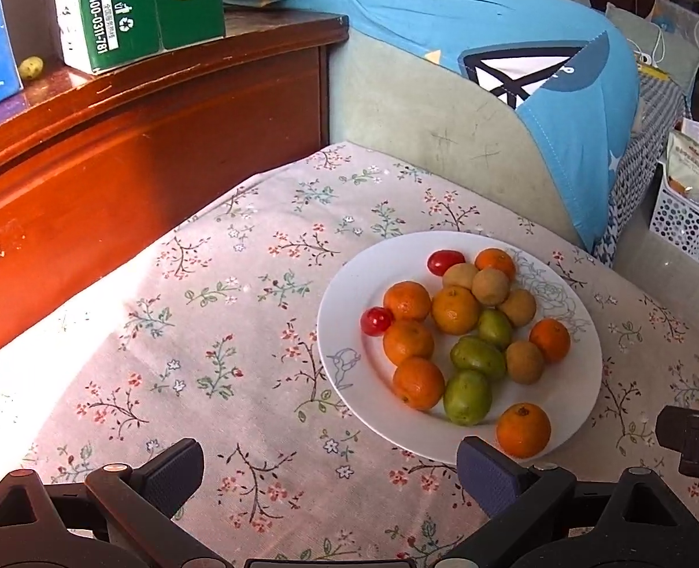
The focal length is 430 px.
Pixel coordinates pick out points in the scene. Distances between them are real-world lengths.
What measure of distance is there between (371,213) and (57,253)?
285 mm

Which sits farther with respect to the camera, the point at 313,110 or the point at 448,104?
the point at 313,110

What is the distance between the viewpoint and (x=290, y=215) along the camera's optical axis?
397mm

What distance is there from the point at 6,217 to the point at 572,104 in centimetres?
46.0

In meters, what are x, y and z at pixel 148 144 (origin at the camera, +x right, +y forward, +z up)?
(-0.171, 0.333, 0.126)

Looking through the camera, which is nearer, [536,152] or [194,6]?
[194,6]

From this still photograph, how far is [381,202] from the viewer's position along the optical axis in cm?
41.5

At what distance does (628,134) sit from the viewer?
305mm

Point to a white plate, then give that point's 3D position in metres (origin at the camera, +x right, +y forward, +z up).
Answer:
(570,402), at (0.144, 0.246, -0.072)

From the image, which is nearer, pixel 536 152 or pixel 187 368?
pixel 187 368

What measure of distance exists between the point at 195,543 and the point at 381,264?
286mm

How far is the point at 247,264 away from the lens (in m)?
0.356

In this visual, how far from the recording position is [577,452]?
9.18 inches

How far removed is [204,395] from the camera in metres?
0.262

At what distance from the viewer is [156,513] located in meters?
0.069

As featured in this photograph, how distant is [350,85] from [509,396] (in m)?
0.375

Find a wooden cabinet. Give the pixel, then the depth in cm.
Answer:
(110, 165), 31.4 cm

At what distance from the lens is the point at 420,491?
0.219 metres

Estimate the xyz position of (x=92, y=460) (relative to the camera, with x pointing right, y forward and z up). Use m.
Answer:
(-0.163, 0.221, -0.107)
